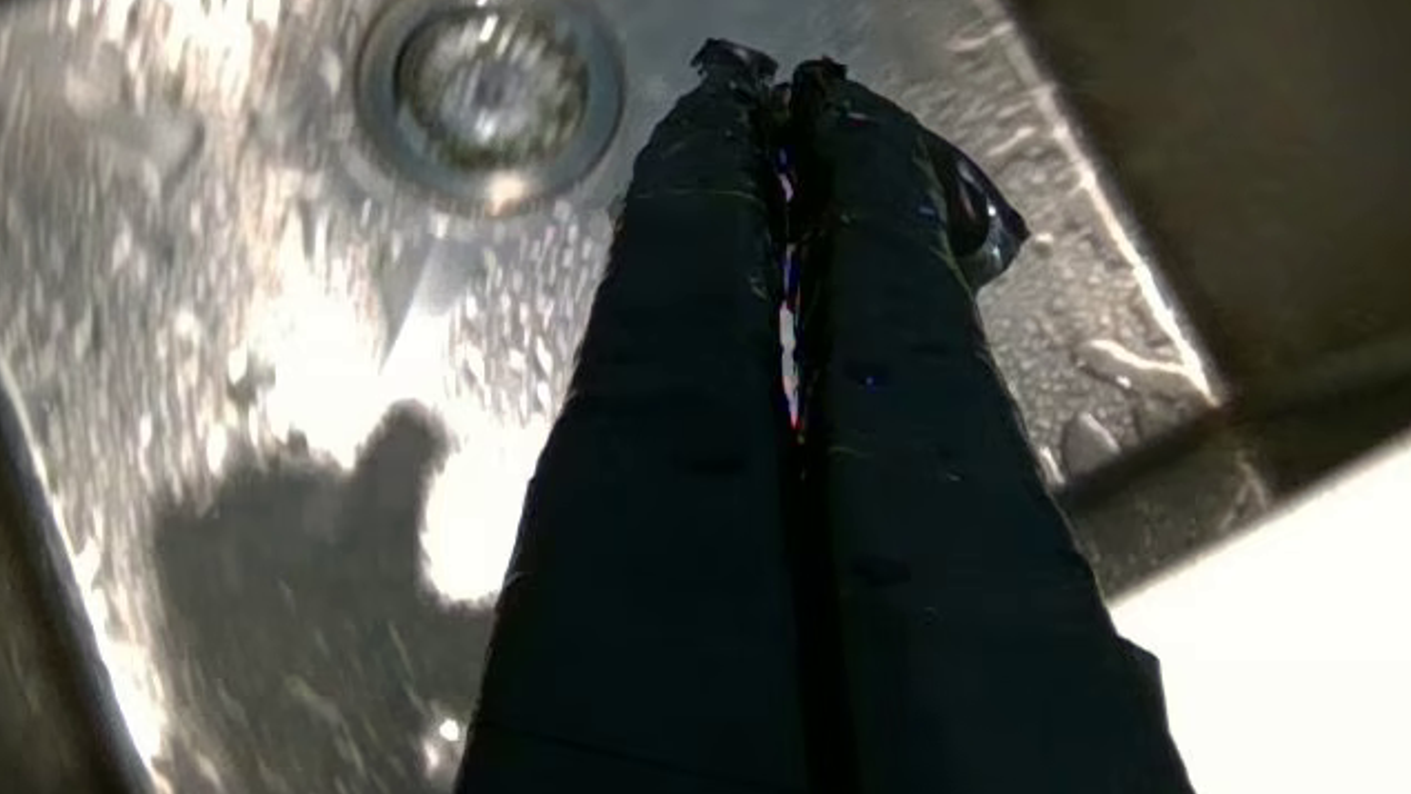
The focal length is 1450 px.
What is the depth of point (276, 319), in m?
0.585
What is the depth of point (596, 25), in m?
0.635
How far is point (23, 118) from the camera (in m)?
0.595
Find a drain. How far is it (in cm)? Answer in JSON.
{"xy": [483, 52], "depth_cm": 62.6}
